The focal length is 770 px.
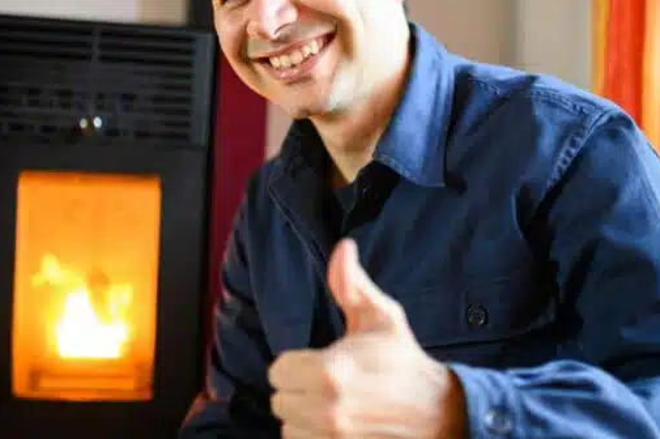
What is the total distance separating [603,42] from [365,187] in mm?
630

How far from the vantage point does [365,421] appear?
0.52 m

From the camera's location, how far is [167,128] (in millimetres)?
1264

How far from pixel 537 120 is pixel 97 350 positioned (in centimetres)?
90

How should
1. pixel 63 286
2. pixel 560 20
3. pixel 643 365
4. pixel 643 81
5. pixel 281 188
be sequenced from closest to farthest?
1. pixel 643 365
2. pixel 281 188
3. pixel 643 81
4. pixel 63 286
5. pixel 560 20

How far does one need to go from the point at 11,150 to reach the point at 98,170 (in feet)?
0.46

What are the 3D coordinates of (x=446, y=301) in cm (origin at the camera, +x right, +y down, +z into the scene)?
(12, 8, 79)

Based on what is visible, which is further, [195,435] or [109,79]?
[109,79]

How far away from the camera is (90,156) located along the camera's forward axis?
1.24 m

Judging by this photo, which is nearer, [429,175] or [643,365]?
[643,365]

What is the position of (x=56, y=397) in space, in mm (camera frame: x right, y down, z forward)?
(-445, 290, 1289)

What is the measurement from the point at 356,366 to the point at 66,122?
0.87m

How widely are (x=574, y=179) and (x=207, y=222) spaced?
0.73 m

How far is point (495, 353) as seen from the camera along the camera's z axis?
0.78 meters

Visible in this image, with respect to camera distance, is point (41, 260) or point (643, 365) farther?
point (41, 260)

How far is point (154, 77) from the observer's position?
1.25m

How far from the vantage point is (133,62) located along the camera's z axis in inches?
49.0

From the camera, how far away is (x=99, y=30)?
122 cm

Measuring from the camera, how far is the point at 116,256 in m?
1.32

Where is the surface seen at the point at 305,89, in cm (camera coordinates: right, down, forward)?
(-3, -14, 81)

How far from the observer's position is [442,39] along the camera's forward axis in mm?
1742

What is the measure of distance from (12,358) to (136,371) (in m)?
0.20

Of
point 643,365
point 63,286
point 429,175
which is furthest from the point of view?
point 63,286
